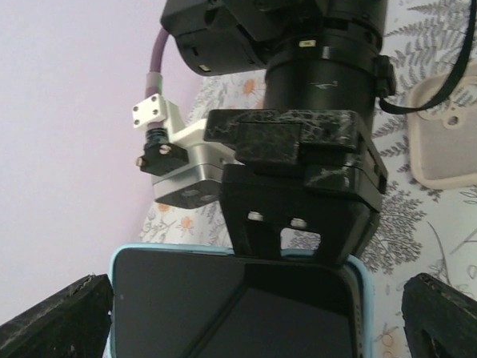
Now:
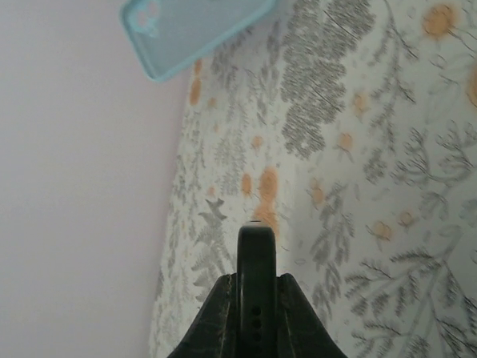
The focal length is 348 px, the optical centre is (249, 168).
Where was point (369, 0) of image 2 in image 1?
[415, 223]
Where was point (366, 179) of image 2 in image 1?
out of view
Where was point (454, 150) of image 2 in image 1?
out of view
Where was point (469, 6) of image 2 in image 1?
out of view
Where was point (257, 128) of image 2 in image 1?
hidden
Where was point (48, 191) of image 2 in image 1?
out of view
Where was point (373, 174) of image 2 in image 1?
out of view
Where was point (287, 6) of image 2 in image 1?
hidden
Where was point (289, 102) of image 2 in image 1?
hidden
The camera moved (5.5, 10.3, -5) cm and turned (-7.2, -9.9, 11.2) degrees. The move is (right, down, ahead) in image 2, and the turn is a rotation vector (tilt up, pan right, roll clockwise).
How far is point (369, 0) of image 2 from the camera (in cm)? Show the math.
Same point in image 1: (415, 223)
Lens distortion: small
Corrected for the turn = (415, 223) rotated by (7.2, 9.9, -11.2) degrees = (499, 140)
Shift in y = 140 - 0 = 140 px
Pixels from centre = 140 - 168 = -28 px
Depth = (focal length * move down - pixels from centre * move ahead) / shift = (348 * 10.3 - (-28) * (-5)) / 140 = (3584.4 - 140) / 140 = 3444.4 / 140 = 24.6 cm
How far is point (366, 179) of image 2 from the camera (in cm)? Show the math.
Same point in image 1: out of view, so can't triangulate
Estimated depth ~ 23.0 cm
